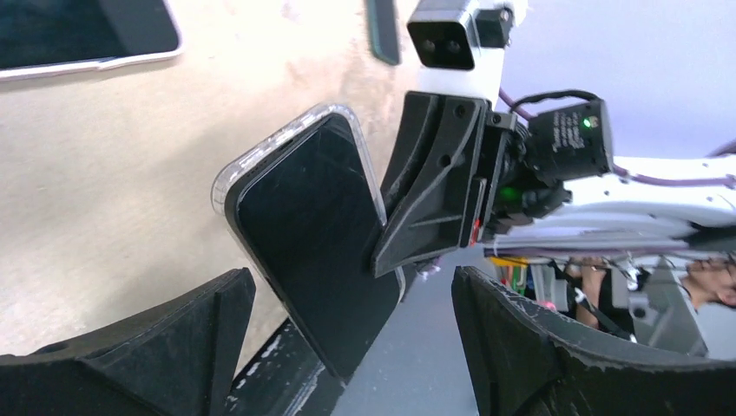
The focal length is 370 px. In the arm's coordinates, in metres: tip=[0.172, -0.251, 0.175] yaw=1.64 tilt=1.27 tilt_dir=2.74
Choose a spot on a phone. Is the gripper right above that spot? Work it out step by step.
Phone: pixel (298, 199)
Going straight down, the gripper lands at: (295, 274)
Error right in the image ≈ -0.012 m
Error up in the image ≈ 0.031 m
Image right, in the arm's axes = (cos(yaw), sin(yaw)) = (cos(1.64), sin(1.64)) = (-0.069, 0.998)
Image up, in the arm's axes = (-sin(yaw), cos(yaw)) = (-0.998, -0.069)
Move = error right · image right + error up · image up = -0.012 · (-0.069, 0.998) + 0.031 · (-0.998, -0.069) = (-0.030, -0.014) m
New position = tip + move = (0.172, -0.251) + (-0.030, -0.014) = (0.142, -0.265) m
Distance to move = √((-0.030)² + (-0.014)²) = 0.033 m
Lined up (within 0.02 m)? 0.033 ≥ 0.02, so no
